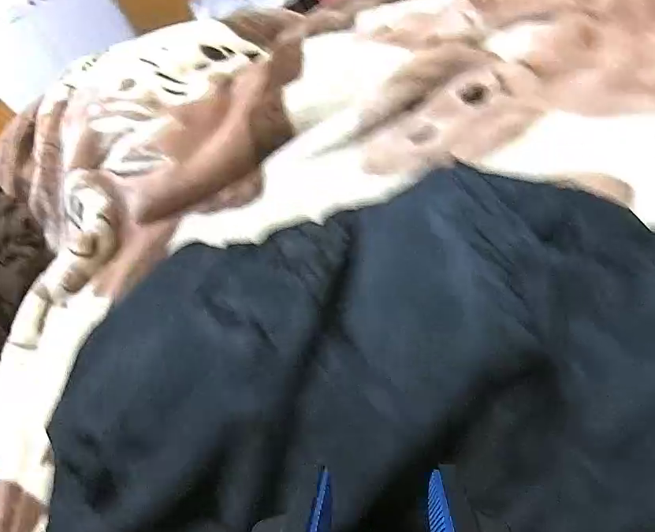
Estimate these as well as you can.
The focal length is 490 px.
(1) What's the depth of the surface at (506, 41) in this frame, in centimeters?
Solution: 55.8cm
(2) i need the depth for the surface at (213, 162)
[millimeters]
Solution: 628mm
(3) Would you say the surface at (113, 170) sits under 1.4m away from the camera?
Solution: Yep
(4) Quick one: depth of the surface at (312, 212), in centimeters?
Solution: 49.6cm
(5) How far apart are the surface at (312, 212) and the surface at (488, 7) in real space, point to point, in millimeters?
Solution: 401mm
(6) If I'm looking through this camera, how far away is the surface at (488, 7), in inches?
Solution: 23.1in
